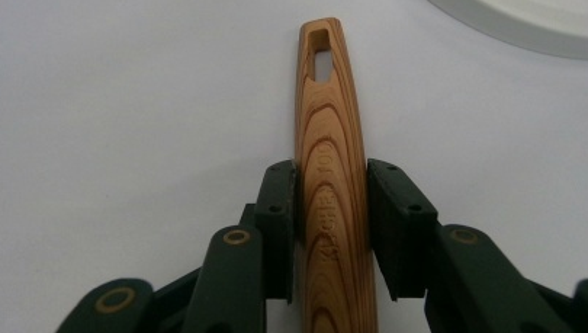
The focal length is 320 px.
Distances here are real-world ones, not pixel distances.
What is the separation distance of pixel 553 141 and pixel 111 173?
0.165 meters

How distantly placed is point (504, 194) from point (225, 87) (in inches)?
4.35

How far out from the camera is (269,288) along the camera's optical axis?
0.240 ft

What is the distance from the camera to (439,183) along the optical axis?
0.114 m

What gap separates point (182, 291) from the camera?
0.064 meters

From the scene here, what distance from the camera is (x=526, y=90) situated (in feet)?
0.405

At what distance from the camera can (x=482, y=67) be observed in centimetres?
12.5

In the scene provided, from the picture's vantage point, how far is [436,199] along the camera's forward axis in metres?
0.112

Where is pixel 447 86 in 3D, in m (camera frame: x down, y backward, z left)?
(-0.031, -0.123, -0.060)

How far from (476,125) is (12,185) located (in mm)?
169

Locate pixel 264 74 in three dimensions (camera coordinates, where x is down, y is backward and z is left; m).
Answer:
(-0.035, -0.121, 0.011)

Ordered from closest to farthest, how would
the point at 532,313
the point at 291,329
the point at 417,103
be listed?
the point at 532,313
the point at 291,329
the point at 417,103

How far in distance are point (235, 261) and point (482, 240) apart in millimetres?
51

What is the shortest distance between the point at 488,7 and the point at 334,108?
8.0 cm

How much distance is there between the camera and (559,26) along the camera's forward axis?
0.388 feet

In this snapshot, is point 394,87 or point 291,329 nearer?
point 291,329

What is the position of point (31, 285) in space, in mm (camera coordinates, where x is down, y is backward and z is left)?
(38, -102, 85)

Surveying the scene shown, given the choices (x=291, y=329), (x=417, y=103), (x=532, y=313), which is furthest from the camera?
(x=417, y=103)

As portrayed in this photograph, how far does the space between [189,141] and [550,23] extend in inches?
5.63

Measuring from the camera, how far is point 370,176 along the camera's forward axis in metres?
0.089

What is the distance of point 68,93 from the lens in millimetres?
117

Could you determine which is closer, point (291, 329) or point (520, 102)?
point (291, 329)
